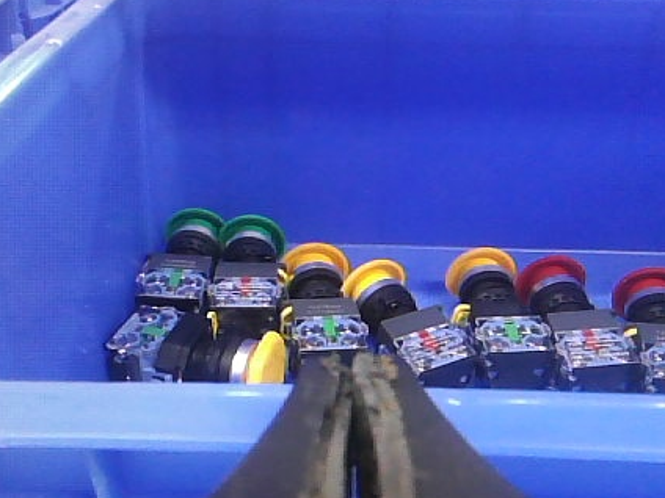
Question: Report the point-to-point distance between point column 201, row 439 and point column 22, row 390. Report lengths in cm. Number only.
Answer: 3.5

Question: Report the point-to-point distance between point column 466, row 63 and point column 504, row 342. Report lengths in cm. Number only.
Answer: 15.4

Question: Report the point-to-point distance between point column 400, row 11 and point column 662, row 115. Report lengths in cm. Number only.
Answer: 16.0

